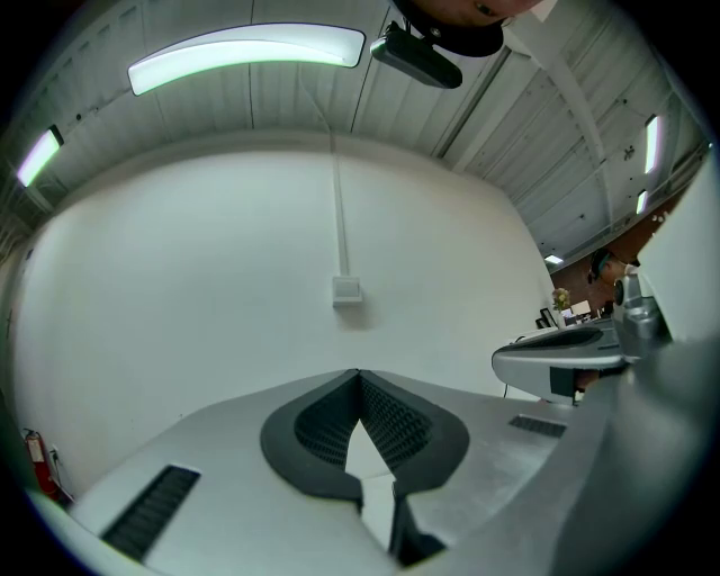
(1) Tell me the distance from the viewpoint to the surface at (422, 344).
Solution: 53.4 cm
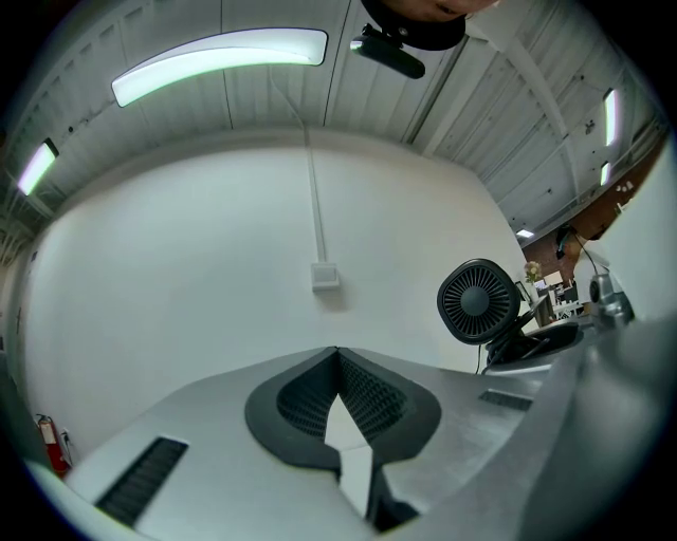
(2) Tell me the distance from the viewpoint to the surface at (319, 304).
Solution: 49.6 cm
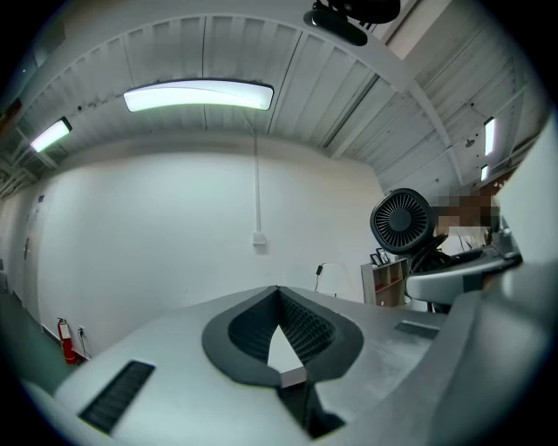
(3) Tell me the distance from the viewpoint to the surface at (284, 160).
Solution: 130.5 cm
